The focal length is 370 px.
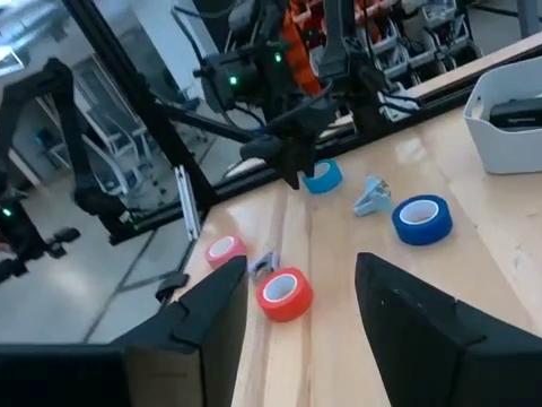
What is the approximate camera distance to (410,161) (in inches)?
21.78

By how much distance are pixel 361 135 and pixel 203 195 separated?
0.336 metres

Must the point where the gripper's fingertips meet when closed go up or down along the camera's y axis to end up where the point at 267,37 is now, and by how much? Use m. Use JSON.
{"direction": "up", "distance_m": 0.243}

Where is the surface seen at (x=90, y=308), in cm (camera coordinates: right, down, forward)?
(-125.9, 73.0, 252.7)

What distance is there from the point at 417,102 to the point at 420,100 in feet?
0.067

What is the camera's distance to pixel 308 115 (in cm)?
50.2

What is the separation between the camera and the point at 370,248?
0.436 metres

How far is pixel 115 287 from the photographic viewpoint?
2624 millimetres

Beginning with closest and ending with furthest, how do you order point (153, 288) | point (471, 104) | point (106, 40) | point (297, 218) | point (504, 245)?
point (504, 245)
point (471, 104)
point (297, 218)
point (106, 40)
point (153, 288)

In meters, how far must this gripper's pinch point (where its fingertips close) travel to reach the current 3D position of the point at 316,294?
0.321

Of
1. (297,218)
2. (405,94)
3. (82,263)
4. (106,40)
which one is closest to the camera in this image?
(297,218)

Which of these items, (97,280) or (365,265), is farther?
(97,280)

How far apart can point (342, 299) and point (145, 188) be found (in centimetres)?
362.5

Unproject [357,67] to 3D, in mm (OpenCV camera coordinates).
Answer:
(139, -219, 592)

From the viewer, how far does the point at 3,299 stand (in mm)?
3516

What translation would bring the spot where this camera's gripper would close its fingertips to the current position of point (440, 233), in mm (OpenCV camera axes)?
(172, 13, 282)

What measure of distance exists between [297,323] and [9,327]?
3.413 meters

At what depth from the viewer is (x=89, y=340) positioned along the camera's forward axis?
2177 mm

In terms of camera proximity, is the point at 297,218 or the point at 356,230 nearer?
the point at 356,230

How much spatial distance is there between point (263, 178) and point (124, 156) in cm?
334.1

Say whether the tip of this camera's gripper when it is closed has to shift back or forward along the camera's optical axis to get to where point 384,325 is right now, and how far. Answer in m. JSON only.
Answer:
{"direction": "back", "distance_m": 0.023}

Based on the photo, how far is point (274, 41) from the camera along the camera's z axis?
1.659ft

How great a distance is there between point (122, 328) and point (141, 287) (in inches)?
13.89

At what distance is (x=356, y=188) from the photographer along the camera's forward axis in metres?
0.562

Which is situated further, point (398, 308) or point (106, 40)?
point (106, 40)

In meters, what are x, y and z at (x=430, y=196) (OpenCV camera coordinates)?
(0.184, -0.008, 0.423)

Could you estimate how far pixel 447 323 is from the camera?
6.5 centimetres
